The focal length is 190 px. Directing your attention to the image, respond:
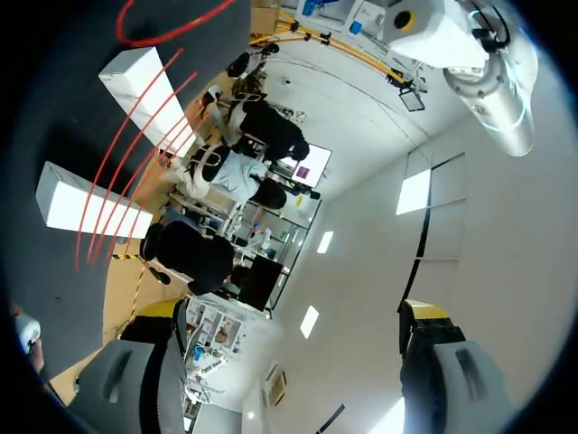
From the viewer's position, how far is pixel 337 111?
2.561 meters

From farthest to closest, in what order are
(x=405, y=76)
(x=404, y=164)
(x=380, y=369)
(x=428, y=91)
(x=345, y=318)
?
(x=404, y=164)
(x=345, y=318)
(x=428, y=91)
(x=380, y=369)
(x=405, y=76)

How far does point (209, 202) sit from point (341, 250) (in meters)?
2.756

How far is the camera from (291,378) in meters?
2.643

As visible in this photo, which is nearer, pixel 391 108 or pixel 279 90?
pixel 391 108

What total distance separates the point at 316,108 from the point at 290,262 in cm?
465.5

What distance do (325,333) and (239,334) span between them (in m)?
2.488

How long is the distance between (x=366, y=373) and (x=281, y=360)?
2748 millimetres

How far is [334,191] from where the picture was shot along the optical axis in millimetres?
5437

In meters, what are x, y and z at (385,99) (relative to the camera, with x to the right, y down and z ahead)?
(1.204, -1.604, 1.916)

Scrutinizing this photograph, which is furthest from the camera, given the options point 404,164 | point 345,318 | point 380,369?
point 404,164

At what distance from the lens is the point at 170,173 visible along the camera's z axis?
1.590m

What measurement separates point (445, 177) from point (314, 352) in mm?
3151

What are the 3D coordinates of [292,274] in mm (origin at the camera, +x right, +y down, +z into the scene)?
(-50, 1751, 6104)

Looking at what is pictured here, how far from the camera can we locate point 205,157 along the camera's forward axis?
1.295 m

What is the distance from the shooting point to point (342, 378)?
165.7 cm

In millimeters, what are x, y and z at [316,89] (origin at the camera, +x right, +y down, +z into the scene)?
(330, -1903, 2259)

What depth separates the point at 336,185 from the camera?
5.054 meters

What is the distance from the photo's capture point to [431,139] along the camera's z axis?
2.090 metres

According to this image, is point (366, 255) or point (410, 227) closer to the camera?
point (410, 227)

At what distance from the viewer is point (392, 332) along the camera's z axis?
1.482 metres

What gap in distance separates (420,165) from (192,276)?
9.974 feet

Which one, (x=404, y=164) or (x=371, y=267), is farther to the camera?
(x=404, y=164)
